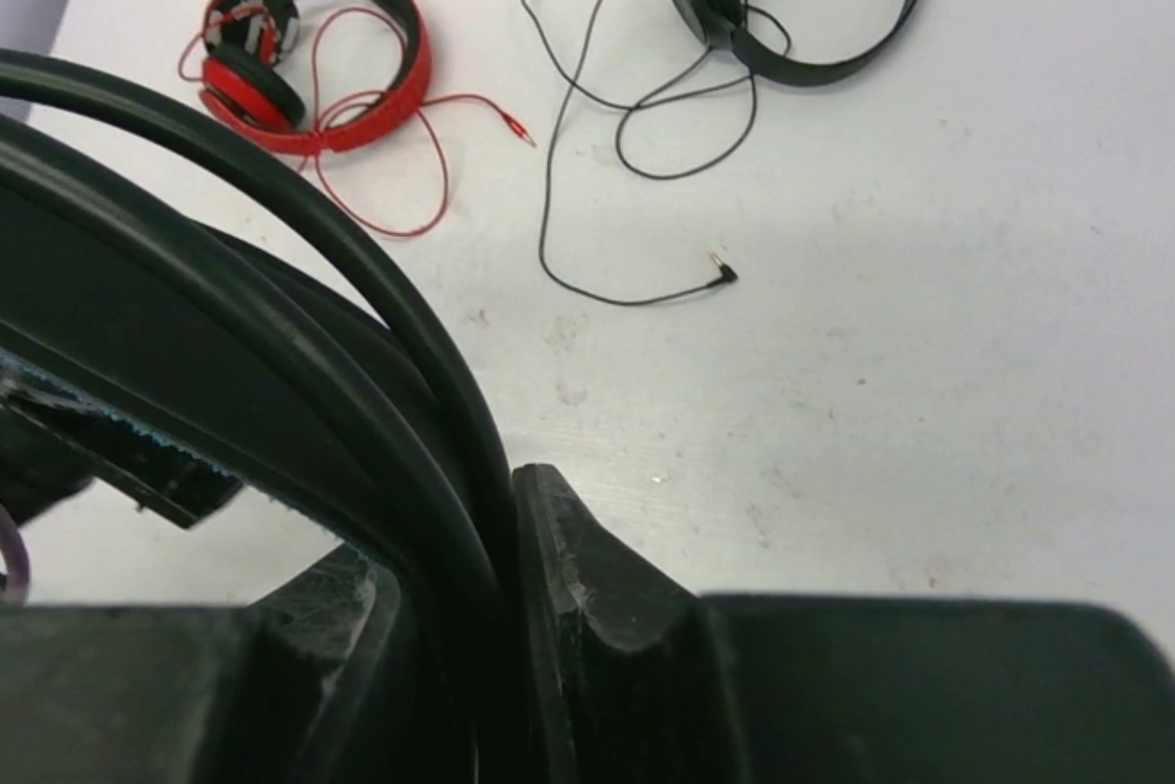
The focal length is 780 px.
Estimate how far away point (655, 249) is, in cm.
56.8
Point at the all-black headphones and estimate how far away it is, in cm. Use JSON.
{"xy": [715, 4], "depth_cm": 54.5}
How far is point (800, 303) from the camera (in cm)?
53.2
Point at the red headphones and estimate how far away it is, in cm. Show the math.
Pixel: (249, 96)
Edges: (203, 62), (431, 62)
Size in the image = 431 − 203 = 228 px
True size ≈ 18.1 cm
Distance = focal length × true size ÷ size in the image = 780 × 18.1 ÷ 228 = 61.9 cm
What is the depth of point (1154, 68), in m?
0.509
